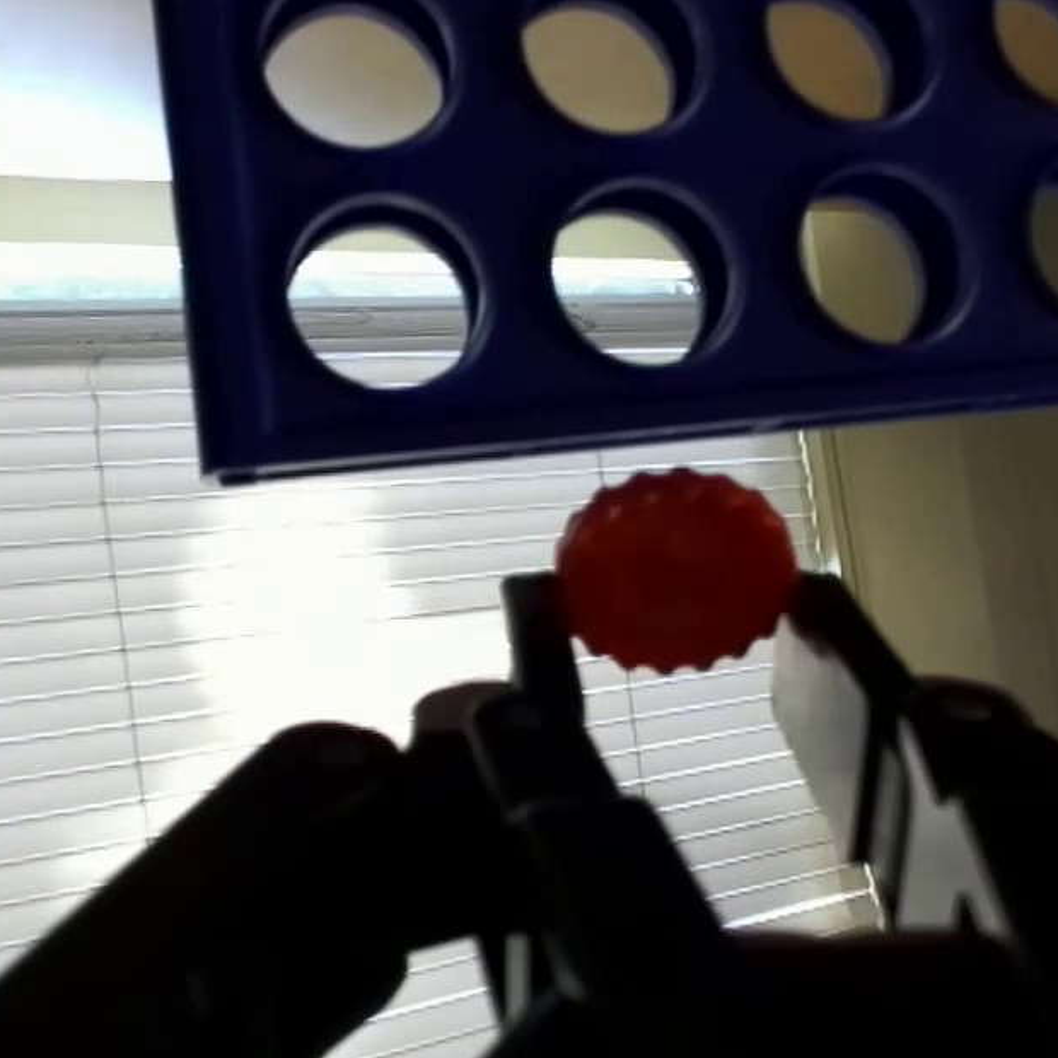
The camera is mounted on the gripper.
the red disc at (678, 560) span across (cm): 3.0
